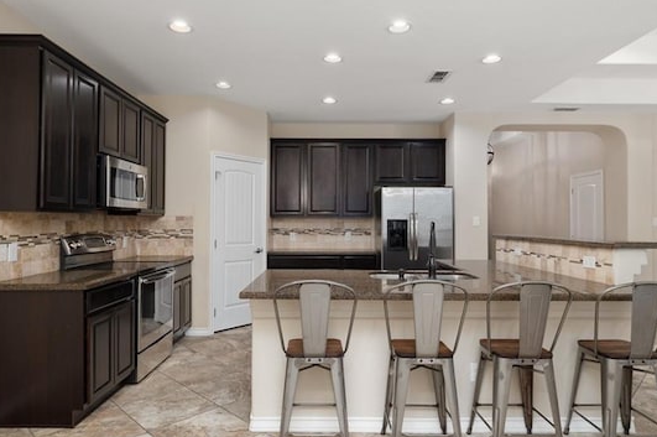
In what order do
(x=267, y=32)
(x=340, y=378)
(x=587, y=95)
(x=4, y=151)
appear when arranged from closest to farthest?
(x=340, y=378), (x=4, y=151), (x=267, y=32), (x=587, y=95)

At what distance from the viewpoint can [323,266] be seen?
5149 mm

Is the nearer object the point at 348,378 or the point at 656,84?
the point at 348,378

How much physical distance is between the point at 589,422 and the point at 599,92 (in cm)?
379

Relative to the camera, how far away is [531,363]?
82.1 inches

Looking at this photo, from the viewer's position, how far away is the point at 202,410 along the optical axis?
2.70 m

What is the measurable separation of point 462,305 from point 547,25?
2011mm

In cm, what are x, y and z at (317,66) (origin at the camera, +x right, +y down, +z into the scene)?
(-10, -135, 356)

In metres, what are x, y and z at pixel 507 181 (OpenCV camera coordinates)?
(3.55, -0.73, 7.99)

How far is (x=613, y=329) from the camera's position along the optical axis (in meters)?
2.53

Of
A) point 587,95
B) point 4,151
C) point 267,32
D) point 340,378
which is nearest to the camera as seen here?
point 340,378

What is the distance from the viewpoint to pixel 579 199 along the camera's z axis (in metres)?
6.00

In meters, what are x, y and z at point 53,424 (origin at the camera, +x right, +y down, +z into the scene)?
(-1.68, 1.25, 2.43)

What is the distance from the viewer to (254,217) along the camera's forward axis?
4974 mm

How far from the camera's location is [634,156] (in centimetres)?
506

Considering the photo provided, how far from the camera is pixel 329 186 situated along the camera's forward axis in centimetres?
551

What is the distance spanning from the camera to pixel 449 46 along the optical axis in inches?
124

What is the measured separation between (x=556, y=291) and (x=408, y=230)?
8.78 ft

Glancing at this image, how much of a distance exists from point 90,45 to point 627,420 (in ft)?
14.8

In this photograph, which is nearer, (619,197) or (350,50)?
(350,50)

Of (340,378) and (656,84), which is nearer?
(340,378)

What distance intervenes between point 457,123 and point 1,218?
4665mm

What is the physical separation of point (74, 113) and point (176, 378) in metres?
2.16
